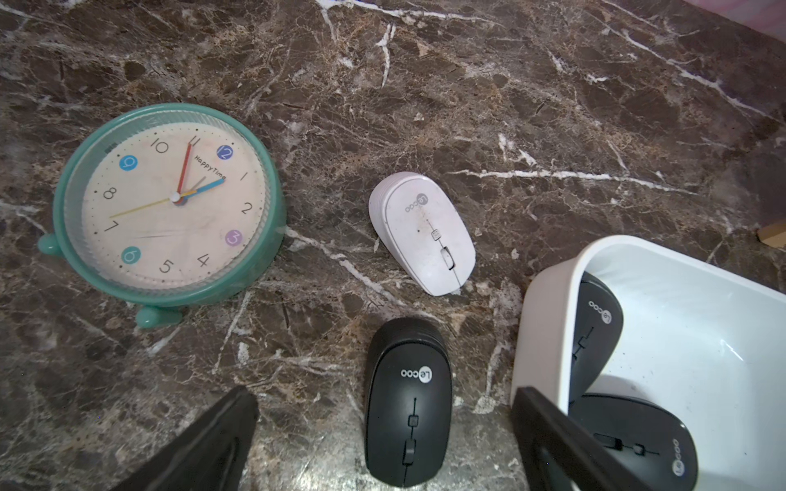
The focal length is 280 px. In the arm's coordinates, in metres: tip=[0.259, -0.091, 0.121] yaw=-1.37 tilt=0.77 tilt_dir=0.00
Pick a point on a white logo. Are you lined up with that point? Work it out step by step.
White logo: pixel (604, 312)
Going straight down, the gripper lands at: (356, 364)
Offset right in the image ≈ 0.180 m
Offset up in the image ≈ 0.033 m
Image right, in the arm's axes = (cos(yaw), sin(yaw)) = (cos(-1.37), sin(-1.37)) = (0.199, -0.980)
Image up, in the arm's axes = (-sin(yaw), cos(yaw)) = (0.980, 0.199)
Move = offset right * image right + offset up * image up = 0.180 * (0.199, -0.980) + 0.033 * (0.980, 0.199) = (0.068, -0.170) m
New position = tip + move = (0.259, -0.091) + (0.068, -0.170) = (0.327, -0.261) m
Length of the move = sqrt(0.068^2 + (-0.170)^2) = 0.183 m
Lined up (within 0.02 m)? 0.183 >= 0.02, so no
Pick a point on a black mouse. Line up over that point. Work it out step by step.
Black mouse: pixel (407, 365)
Going straight down, the gripper lands at: (356, 364)
Offset right in the image ≈ 0.030 m
Offset up in the image ≈ 0.002 m
Image right, in the arm's axes = (cos(yaw), sin(yaw)) = (cos(-1.37), sin(-1.37)) = (0.199, -0.980)
Image up, in the arm's axes = (-sin(yaw), cos(yaw)) = (0.980, 0.199)
Move = offset right * image right + offset up * image up = 0.030 * (0.199, -0.980) + 0.002 * (0.980, 0.199) = (0.008, -0.029) m
New position = tip + move = (0.259, -0.091) + (0.008, -0.029) = (0.267, -0.120) m
Length of the move = sqrt(0.008^2 + (-0.029)^2) = 0.030 m
Lined up before moving (within 0.02 m)? 0.030 >= 0.02, so no
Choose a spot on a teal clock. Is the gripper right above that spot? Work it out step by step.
Teal clock: pixel (170, 213)
Going straight down, the gripper lands at: (356, 364)
Offset right in the image ≈ -0.123 m
Offset up in the image ≈ 0.089 m
Image right, in the arm's axes = (cos(yaw), sin(yaw)) = (cos(-1.37), sin(-1.37)) = (0.199, -0.980)
Image up, in the arm's axes = (-sin(yaw), cos(yaw)) = (0.980, 0.199)
Move = offset right * image right + offset up * image up = -0.123 * (0.199, -0.980) + 0.089 * (0.980, 0.199) = (0.063, 0.138) m
New position = tip + move = (0.259, -0.091) + (0.063, 0.138) = (0.322, 0.047) m
Length of the move = sqrt(0.063^2 + 0.138^2) = 0.152 m
Lined up (within 0.02 m)? 0.152 >= 0.02, so no
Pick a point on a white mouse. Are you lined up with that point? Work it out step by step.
White mouse: pixel (418, 226)
Going straight down, the gripper lands at: (356, 364)
Offset right in the image ≈ 0.040 m
Offset up in the image ≈ 0.090 m
Image right, in the arm's axes = (cos(yaw), sin(yaw)) = (cos(-1.37), sin(-1.37)) = (0.199, -0.980)
Image up, in the arm's axes = (-sin(yaw), cos(yaw)) = (0.980, 0.199)
Move = offset right * image right + offset up * image up = 0.040 * (0.199, -0.980) + 0.090 * (0.980, 0.199) = (0.096, -0.021) m
New position = tip + move = (0.259, -0.091) + (0.096, -0.021) = (0.355, -0.112) m
Length of the move = sqrt(0.096^2 + (-0.021)^2) = 0.098 m
Lined up (within 0.02 m)? 0.098 >= 0.02, so no
